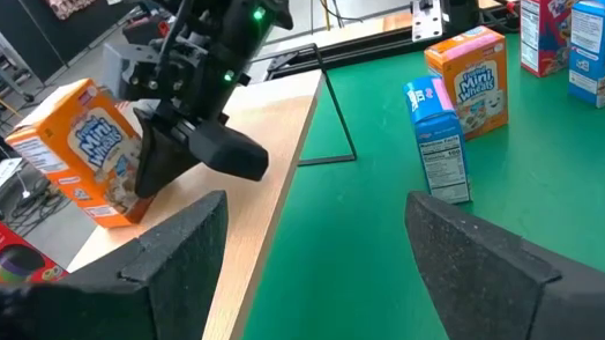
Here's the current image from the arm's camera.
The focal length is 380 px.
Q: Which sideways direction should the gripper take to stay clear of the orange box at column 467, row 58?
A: left
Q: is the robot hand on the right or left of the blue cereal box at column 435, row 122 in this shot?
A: left
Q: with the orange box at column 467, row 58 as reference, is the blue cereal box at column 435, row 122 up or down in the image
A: down
